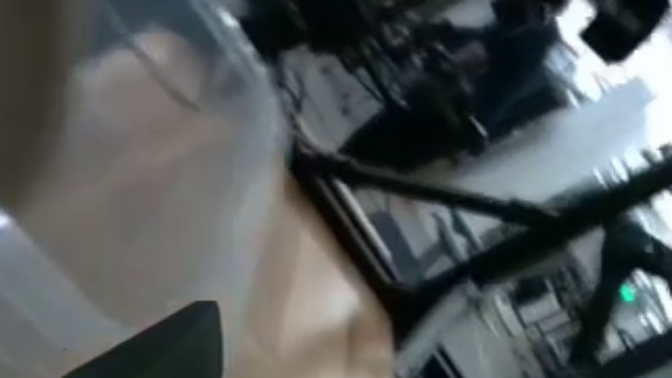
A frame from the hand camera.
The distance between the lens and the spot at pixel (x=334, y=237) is 69.8 cm.
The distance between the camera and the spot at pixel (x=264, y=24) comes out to 73.1 cm.
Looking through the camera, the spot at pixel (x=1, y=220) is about 11.2 cm away.
